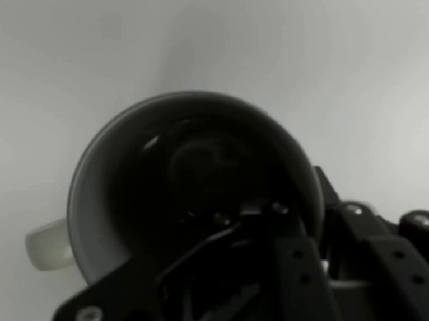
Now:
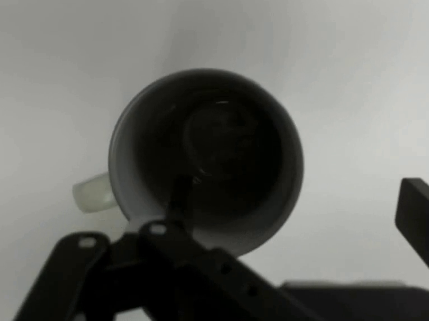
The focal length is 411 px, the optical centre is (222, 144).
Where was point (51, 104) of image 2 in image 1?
[23, 128]
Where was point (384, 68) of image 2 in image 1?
[407, 102]
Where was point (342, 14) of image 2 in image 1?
[360, 40]
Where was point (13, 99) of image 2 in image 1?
out of view
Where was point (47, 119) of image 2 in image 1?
[17, 145]
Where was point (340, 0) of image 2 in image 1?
[357, 24]
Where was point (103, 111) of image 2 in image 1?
[82, 138]
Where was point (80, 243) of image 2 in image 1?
on the gripper
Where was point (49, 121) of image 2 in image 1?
[19, 148]
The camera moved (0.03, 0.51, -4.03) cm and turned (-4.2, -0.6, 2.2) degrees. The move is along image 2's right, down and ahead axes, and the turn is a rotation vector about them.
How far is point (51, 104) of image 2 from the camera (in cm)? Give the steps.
Same point in image 1: (23, 128)
Lens distortion: small
Without the rotation = (23, 128) rotated by (4.2, 0.6, -2.2) degrees = (26, 105)
Shift in x = 26 - 51 = -25 px
Pixels from centre = 26 - 222 = -196 px
Depth = (focal length * move right - pixels from centre * move ahead) / shift = (411 * 0.03 - (-196) * (-4.03)) / (-25) = (12.33 - 789.88) / (-25) = -777.55 / (-25) = 31.1 cm
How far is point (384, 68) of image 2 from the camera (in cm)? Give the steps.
Same point in image 1: (407, 102)
Lens distortion: small
Without the rotation = (407, 102) rotated by (4.2, 0.6, -2.2) degrees = (412, 64)
Shift in x = 412 - 384 = 28 px
Pixels from centre = 412 - 222 = 190 px
Depth = (focal length * move right - pixels from centre * move ahead) / shift = (411 * 0.03 - 190 * (-4.03)) / 28 = (12.33 - (-765.7)) / 28 = 778.03 / 28 = 27.8 cm
